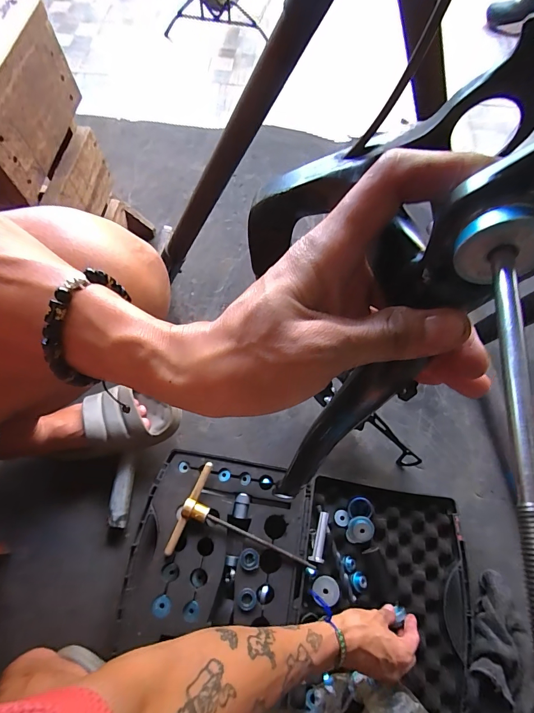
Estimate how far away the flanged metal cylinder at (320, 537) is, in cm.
60.0
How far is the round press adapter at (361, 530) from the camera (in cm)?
60.3
